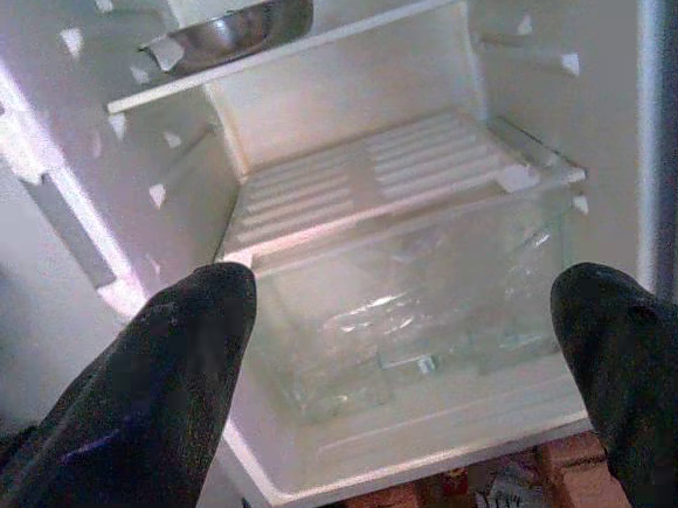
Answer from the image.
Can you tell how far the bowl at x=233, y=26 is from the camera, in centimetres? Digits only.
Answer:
35.9
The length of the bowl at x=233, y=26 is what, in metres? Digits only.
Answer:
0.140
